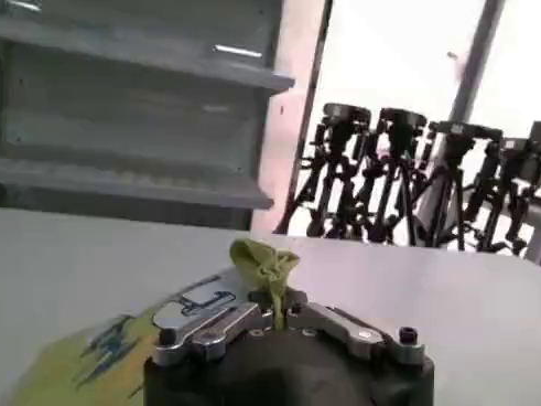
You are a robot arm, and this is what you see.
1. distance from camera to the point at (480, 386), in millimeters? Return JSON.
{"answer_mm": 341}
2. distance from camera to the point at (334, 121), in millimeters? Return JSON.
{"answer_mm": 1280}
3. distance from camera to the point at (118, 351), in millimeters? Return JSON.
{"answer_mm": 283}
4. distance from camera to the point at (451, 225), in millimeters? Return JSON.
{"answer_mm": 1558}
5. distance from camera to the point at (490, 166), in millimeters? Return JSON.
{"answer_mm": 1373}
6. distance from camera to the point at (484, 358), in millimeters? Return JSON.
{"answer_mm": 389}
